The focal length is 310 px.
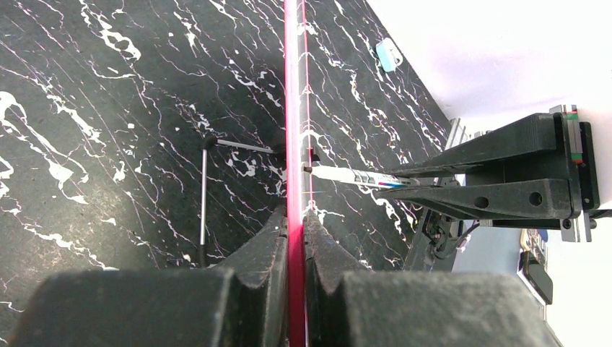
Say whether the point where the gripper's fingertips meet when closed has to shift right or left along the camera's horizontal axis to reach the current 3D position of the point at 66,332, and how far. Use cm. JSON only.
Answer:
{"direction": "left", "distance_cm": 2.1}

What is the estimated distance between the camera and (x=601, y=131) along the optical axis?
0.545 ft

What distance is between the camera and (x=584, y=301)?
0.833m

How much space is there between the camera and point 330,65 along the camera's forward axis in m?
0.562

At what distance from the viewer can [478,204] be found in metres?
0.207

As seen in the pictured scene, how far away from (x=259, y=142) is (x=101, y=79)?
0.629 ft

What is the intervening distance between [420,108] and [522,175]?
56.3 centimetres

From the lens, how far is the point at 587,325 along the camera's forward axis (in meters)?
0.801

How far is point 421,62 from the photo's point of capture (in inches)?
29.77

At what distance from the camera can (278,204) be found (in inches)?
16.60

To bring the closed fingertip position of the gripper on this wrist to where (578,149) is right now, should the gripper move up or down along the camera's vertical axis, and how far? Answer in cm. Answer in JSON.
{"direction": "up", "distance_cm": 3.3}

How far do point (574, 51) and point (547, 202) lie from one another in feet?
2.147

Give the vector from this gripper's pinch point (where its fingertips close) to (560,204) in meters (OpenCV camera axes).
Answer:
(0.145, -0.003, 0.019)

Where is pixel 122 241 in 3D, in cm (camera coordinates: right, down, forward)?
(-17.3, 6.3, 30.0)

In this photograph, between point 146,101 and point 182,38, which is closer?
point 146,101

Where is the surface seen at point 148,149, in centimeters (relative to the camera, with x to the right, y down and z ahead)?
(-16.4, -3.0, 33.6)

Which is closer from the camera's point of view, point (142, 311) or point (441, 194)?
point (142, 311)

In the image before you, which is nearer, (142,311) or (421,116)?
(142,311)

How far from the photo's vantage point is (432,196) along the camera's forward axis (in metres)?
0.228

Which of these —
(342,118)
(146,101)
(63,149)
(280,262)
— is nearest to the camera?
(280,262)

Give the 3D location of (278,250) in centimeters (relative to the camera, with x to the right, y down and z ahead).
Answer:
(-0.6, 2.2, 9.3)

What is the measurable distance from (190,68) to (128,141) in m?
0.125

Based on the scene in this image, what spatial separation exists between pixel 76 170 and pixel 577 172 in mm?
386

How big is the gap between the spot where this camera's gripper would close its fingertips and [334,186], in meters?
0.348

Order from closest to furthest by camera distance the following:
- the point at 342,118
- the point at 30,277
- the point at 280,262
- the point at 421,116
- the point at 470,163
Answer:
1. the point at 280,262
2. the point at 470,163
3. the point at 30,277
4. the point at 342,118
5. the point at 421,116

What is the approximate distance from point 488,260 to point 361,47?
582mm

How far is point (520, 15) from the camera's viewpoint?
0.607m
